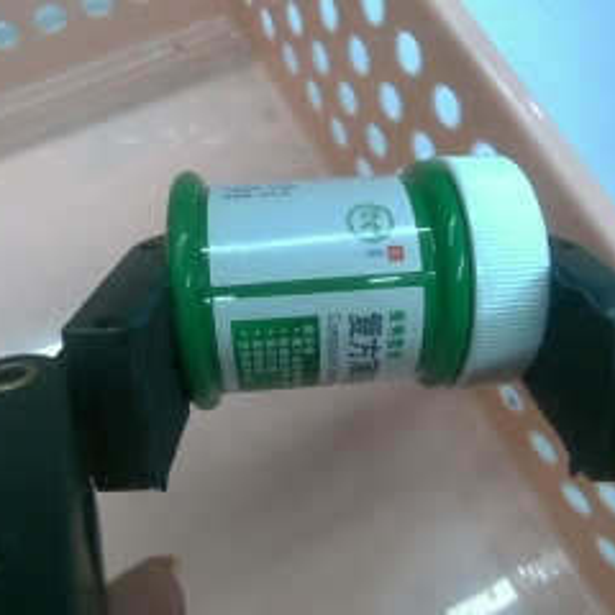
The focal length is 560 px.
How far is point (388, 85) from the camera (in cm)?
13.1
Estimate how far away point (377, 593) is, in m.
0.149
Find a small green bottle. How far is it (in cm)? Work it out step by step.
Pixel: (365, 278)
Edge pixels: (173, 292), (546, 258)
Apparent size = √((546 − 173)² + (292 − 258)²) = 375 px
Physical size ≈ 5.1 cm
Distance from the camera = focal length × physical size ÷ apparent size = 560 × 5.1 ÷ 375 = 7.6 cm
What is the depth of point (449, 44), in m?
0.107
